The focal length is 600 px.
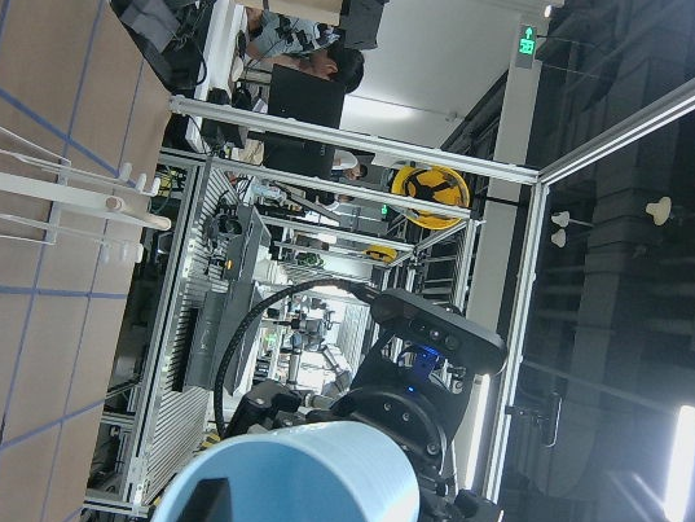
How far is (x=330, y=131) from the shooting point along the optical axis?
1.35 m

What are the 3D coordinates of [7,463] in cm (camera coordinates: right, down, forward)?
(-53.1, 31.6, 94.7)

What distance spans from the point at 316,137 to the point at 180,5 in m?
0.45

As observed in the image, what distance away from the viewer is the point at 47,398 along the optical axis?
3.452 feet

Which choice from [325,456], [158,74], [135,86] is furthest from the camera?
[158,74]

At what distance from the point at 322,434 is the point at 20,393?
91.6 cm

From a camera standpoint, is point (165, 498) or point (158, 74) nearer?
point (165, 498)

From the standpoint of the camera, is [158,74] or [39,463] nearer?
[39,463]

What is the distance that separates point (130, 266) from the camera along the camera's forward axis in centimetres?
135.0

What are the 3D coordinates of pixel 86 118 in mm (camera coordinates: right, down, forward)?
(-422, -230, 985)

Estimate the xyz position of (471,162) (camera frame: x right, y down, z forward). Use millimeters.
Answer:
(290, -229, 1391)

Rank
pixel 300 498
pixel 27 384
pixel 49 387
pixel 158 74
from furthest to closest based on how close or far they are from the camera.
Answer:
pixel 158 74 > pixel 49 387 > pixel 27 384 > pixel 300 498

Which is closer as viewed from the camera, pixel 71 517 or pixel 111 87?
pixel 111 87

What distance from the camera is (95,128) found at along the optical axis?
1.03 m

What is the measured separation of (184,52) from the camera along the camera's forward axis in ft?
4.96

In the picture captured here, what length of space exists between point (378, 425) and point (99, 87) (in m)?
0.89

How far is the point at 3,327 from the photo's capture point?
85.2 centimetres

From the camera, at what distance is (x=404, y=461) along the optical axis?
237 millimetres

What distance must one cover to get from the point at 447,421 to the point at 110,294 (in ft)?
3.52

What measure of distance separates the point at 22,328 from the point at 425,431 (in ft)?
2.61

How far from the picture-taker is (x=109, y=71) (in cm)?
103.5

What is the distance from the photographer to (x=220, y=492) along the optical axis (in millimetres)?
137

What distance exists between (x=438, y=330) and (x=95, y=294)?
3.284 feet
